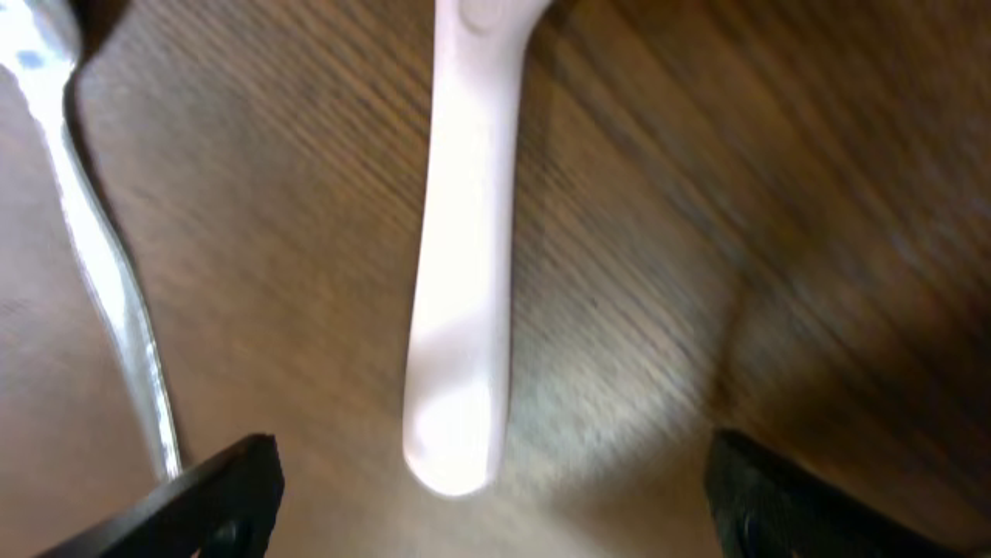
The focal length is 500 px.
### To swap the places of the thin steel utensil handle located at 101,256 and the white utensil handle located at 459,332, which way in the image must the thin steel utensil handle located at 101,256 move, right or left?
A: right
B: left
A

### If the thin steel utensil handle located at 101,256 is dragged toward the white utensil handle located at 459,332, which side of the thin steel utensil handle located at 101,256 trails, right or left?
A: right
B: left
B

